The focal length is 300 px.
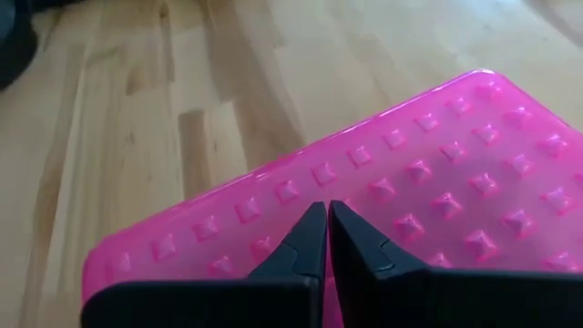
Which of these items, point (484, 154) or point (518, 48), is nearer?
point (484, 154)

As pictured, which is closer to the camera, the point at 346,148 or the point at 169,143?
the point at 346,148

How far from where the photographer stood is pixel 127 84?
17.4 cm

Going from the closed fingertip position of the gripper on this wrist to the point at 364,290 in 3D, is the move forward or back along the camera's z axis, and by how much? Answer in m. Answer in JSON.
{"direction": "back", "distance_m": 0.047}

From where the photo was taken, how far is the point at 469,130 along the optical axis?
0.119 m

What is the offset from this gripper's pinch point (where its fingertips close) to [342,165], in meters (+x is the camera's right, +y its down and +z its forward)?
(0.007, -0.018, 0.010)

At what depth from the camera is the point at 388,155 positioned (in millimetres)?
119

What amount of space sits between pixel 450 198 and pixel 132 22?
0.217 m

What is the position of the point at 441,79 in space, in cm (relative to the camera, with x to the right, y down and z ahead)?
(7.9, -4.7, 16.2)

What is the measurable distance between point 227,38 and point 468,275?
18.7 cm

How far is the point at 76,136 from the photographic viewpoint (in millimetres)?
161

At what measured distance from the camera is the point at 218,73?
0.174 metres

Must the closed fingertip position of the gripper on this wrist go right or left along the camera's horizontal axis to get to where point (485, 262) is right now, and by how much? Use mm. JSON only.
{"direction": "right", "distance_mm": 51}

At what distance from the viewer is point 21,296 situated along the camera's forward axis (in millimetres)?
127

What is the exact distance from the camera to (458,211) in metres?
0.105

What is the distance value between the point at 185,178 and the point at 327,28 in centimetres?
12.3

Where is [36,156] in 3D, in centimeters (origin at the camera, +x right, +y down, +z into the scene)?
(-13.9, -0.5, 15.7)

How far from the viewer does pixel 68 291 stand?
0.127 meters

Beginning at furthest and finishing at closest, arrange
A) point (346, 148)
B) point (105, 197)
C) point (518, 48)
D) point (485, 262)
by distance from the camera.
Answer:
point (518, 48) > point (105, 197) > point (346, 148) > point (485, 262)

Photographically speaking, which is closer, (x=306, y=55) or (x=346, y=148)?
(x=346, y=148)

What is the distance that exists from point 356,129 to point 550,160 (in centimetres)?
7.2

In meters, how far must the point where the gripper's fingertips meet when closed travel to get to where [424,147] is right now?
0.049

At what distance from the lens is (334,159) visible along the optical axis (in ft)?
0.395

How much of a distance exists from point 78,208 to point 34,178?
0.110ft

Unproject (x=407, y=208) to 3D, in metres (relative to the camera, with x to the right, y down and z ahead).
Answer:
(0.040, 0.016, 0.108)

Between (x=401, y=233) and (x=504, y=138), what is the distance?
5.7 centimetres

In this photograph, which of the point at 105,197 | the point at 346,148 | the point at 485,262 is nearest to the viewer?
the point at 485,262
